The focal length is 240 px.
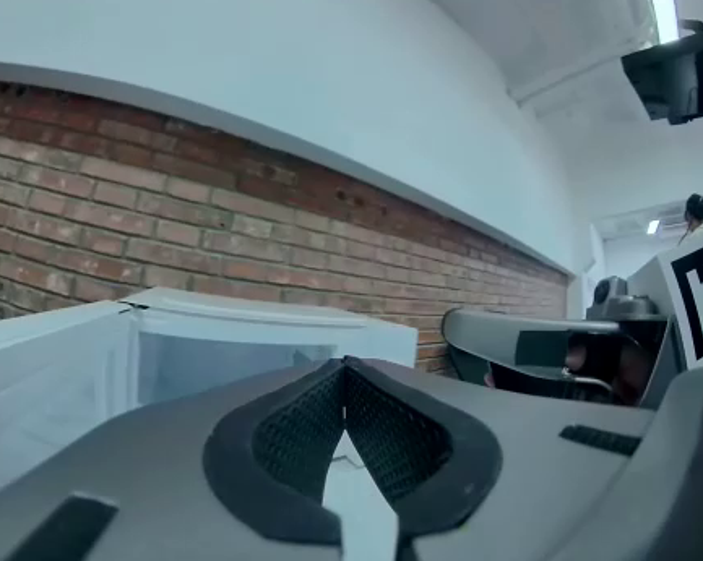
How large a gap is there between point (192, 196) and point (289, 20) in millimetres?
664

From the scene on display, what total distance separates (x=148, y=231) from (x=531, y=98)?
2705mm

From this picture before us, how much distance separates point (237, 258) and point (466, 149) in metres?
1.079

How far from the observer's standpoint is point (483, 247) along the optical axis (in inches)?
50.19

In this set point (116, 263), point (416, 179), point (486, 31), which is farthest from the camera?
point (486, 31)

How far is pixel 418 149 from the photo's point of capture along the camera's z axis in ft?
2.630

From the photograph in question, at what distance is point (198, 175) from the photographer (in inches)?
21.21

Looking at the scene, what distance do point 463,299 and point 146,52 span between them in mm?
1488

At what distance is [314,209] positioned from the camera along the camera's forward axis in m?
0.727

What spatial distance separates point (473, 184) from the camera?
1.003 m

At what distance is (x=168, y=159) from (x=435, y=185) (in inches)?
34.72

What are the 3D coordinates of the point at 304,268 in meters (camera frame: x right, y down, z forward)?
(-0.138, -0.034, 0.716)

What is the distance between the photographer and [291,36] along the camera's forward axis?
0.515 metres

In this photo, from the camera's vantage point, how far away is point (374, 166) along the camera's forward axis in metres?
0.691

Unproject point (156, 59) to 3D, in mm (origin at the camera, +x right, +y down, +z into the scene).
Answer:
(-472, -514, 335)

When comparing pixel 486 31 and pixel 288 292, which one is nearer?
pixel 288 292

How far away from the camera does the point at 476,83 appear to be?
1141 millimetres

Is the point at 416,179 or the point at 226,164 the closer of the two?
the point at 226,164

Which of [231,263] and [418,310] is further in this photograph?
[418,310]

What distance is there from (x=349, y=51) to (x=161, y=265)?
3.012ft

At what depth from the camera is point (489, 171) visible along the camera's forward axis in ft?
3.614

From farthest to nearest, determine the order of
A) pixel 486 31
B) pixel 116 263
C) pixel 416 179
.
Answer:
pixel 486 31 > pixel 416 179 > pixel 116 263

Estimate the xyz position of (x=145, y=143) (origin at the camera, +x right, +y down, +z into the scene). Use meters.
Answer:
(-0.544, -0.340, 0.453)
